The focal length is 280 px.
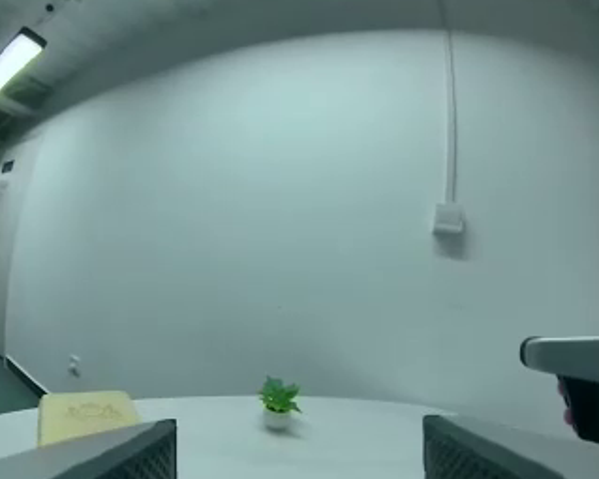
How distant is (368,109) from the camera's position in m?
1.04

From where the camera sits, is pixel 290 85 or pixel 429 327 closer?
pixel 429 327

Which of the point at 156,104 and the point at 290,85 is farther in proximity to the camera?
the point at 156,104

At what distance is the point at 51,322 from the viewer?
4.742 ft

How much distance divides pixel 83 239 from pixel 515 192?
2090 mm

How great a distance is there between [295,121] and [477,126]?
689 mm

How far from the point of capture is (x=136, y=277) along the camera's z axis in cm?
124.3

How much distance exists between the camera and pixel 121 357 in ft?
3.90

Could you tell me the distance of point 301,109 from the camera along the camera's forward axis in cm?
113.1

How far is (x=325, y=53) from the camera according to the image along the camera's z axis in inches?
45.65

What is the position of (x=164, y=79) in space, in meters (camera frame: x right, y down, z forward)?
(-0.778, -0.948, 1.485)

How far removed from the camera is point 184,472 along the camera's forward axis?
32.6cm

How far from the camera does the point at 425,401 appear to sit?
0.76 m

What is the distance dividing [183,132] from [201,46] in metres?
0.59

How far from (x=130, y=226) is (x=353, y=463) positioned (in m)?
1.40

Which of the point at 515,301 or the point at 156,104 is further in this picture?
the point at 156,104

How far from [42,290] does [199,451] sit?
197.3 centimetres

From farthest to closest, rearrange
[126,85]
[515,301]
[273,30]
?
[126,85]
[273,30]
[515,301]

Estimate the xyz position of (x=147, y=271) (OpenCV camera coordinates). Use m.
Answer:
(-0.709, 0.136, 1.224)

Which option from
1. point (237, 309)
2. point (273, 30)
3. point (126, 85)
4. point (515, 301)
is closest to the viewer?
point (515, 301)

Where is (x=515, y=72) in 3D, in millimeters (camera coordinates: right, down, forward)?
(831, -683, 884)

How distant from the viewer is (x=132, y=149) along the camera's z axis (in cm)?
143.9

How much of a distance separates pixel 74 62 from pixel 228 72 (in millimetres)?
1788
